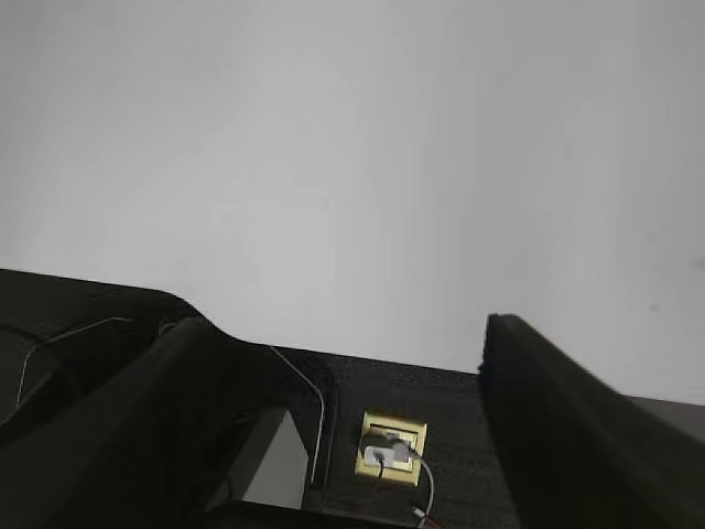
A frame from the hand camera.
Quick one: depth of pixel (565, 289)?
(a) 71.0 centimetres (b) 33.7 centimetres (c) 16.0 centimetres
b
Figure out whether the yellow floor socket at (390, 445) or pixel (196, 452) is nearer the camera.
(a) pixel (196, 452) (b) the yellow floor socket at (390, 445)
a
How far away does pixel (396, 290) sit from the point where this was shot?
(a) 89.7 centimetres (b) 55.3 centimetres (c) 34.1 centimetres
c
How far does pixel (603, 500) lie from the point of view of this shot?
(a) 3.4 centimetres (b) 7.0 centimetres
b
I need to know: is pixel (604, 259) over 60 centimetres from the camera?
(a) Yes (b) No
b
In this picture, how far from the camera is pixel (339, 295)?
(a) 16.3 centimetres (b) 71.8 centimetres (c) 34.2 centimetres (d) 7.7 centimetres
c
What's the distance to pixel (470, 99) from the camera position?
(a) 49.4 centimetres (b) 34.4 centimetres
b
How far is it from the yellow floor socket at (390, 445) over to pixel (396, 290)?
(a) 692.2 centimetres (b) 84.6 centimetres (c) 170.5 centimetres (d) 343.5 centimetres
b
